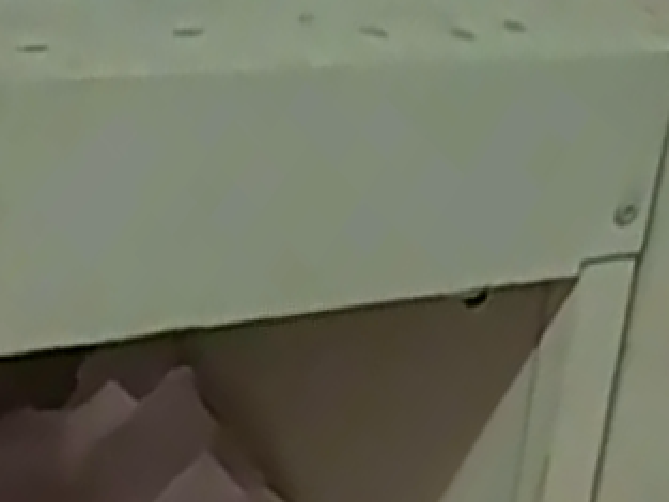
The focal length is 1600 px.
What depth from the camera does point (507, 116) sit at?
38.8 cm

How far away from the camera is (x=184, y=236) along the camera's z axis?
0.339 m

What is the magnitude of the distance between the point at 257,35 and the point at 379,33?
0.033 metres

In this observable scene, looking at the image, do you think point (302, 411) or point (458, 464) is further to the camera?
point (302, 411)

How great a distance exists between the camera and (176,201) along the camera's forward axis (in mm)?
335

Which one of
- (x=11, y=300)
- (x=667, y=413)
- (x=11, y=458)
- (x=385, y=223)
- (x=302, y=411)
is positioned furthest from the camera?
(x=11, y=458)

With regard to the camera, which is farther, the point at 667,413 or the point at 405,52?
the point at 667,413

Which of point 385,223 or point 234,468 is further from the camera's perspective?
point 234,468

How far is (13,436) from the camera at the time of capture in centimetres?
62.0

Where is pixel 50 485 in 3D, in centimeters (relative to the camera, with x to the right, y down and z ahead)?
(-10.8, 8.9, 60.3)

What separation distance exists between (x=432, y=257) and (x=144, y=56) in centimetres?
9.1

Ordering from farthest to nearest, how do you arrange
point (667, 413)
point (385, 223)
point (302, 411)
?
1. point (302, 411)
2. point (667, 413)
3. point (385, 223)

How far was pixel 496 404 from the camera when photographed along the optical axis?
0.461 metres

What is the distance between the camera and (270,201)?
34.7 cm

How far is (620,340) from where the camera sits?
0.431m

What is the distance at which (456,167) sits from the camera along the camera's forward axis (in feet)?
1.238

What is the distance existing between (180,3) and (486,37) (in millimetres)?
78

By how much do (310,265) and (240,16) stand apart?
0.190 feet

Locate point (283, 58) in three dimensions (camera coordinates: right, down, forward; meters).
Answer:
(-0.011, -0.040, 0.336)

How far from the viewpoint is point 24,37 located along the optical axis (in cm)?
32.8

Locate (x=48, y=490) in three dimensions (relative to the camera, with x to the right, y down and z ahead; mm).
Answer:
(-109, 91, 602)

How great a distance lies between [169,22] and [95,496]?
0.939 feet

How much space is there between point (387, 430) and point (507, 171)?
140 mm
